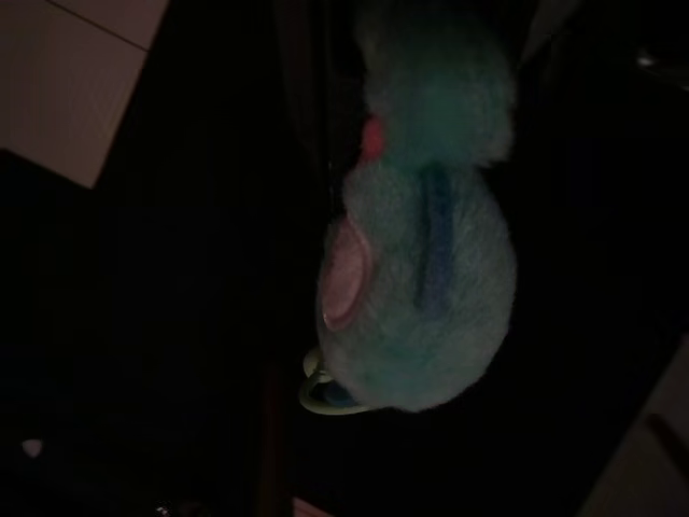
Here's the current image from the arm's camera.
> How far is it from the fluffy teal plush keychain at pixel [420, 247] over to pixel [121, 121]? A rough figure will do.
75 cm
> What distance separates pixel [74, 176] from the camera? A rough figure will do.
70 cm
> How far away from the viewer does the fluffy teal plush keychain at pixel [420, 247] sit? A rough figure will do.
7 cm
